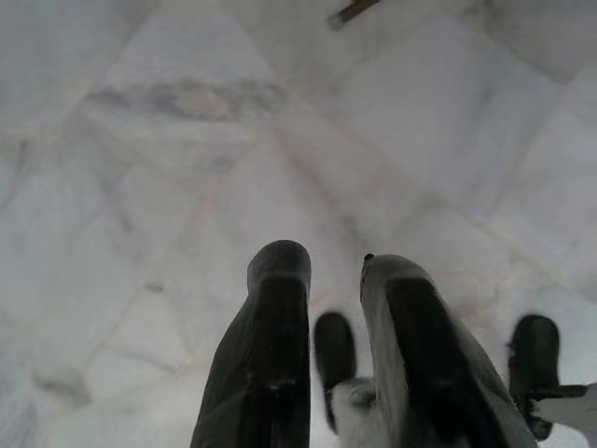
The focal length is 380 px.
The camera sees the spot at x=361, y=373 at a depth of 63.8 cm.
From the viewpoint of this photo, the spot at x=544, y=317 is 62.1 cm away.
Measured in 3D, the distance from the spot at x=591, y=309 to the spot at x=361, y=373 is 39.9 cm.
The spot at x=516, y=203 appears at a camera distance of 64.6 cm.
